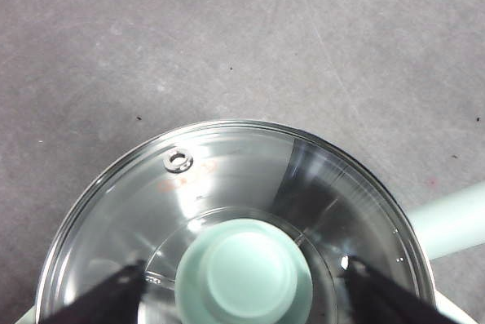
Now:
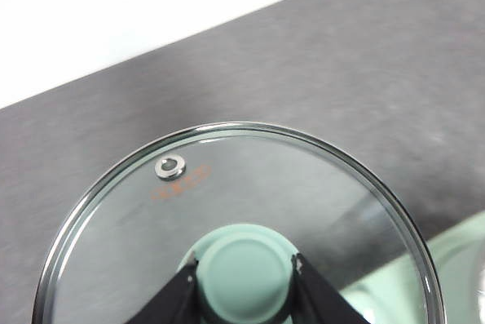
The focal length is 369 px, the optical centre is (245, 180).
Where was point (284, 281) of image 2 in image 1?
moved
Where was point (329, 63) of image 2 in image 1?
[14, 31]
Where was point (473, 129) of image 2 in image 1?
[200, 65]
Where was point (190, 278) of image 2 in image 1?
on the gripper
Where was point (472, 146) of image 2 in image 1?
[202, 85]
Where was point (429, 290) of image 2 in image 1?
moved
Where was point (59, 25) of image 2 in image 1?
out of view
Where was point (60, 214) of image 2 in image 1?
out of view
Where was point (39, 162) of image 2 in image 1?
out of view
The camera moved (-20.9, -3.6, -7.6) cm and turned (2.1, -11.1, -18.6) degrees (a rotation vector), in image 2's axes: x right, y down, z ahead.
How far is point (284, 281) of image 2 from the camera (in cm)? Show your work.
In image 1: it moved, so can't triangulate
Depth ~ 10.6 cm
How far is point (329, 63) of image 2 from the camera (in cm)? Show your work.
In image 1: (14, 31)
Lens distortion: small
With the camera's turn undone = (14, 31) rotated by (-2.1, 11.1, 18.6) degrees = (155, 9)
Shift in x = 155 - 329 = -174 px
Pixels from centre = 155 - 245 = -90 px
Depth = (focal length * move right - pixels from centre * move ahead) / shift = (369 * (-20.9) - (-90) * (-7.6)) / (-174) = (-7712.1 - 684) / (-174) = -8396.1 / (-174) = 48.3 cm
